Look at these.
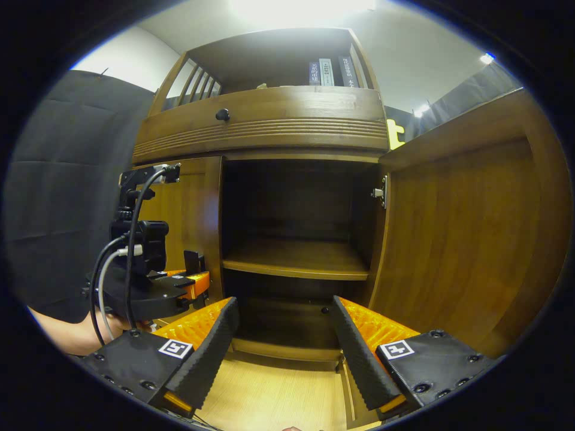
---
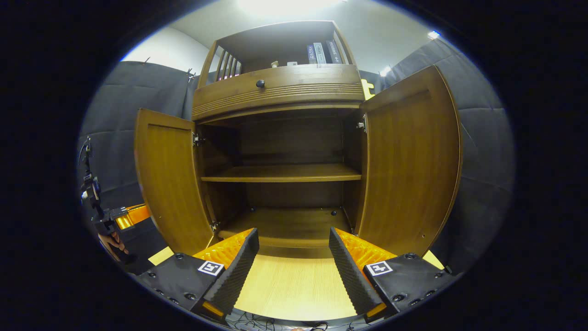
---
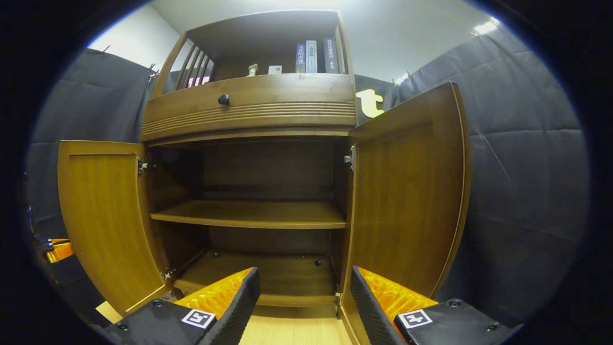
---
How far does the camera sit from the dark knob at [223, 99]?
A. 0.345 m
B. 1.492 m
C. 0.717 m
A

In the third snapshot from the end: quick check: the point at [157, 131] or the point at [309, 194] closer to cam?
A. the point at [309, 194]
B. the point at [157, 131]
B

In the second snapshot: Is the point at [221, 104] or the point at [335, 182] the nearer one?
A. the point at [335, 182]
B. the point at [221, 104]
B

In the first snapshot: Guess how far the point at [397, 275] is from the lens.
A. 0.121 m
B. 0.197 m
B

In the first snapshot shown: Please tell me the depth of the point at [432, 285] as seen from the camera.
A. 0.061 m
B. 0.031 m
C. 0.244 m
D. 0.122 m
D

